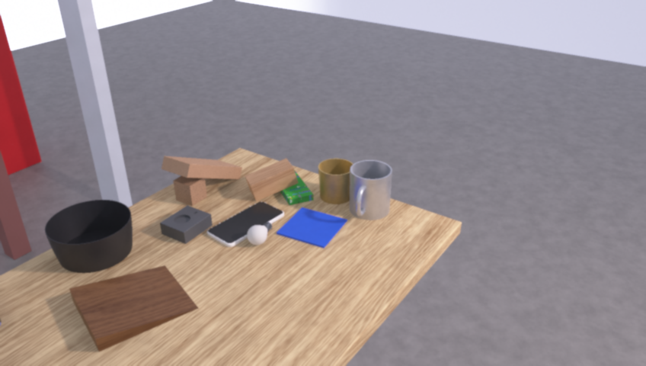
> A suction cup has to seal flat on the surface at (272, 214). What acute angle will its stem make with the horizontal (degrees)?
88 deg
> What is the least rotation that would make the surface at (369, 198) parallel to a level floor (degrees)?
90 deg
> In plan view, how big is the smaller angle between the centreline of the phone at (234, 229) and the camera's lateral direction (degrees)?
49 deg
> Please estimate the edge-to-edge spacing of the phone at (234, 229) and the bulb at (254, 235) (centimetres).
1 cm
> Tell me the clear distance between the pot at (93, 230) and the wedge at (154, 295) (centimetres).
5 cm
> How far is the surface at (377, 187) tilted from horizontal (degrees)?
90 deg
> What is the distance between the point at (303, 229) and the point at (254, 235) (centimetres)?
11 cm
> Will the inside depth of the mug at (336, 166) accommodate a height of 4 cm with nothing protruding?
Yes
